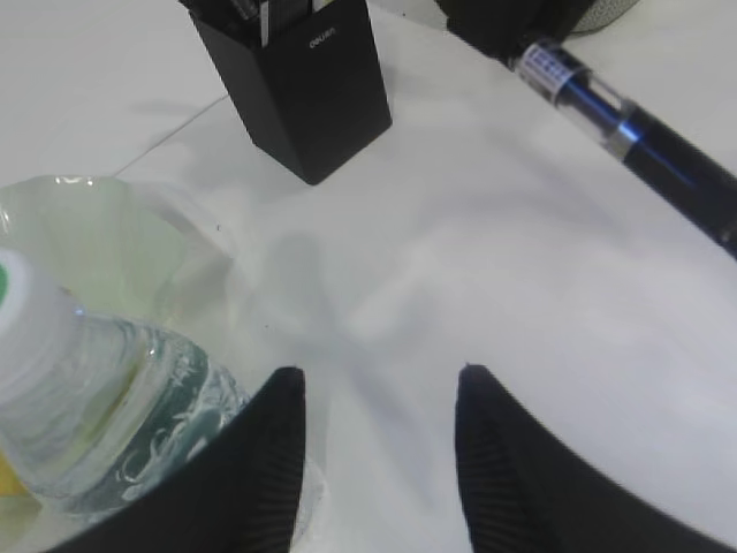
Distance from camera to pixel <183, 424>: does it exceed 3 inches? -> yep
Camera distance of the plate at <105, 236> in inches? -> 13.2 inches
I need to know which is nearer the camera, pixel <409, 159> or pixel <404, 493>. -> pixel <404, 493>
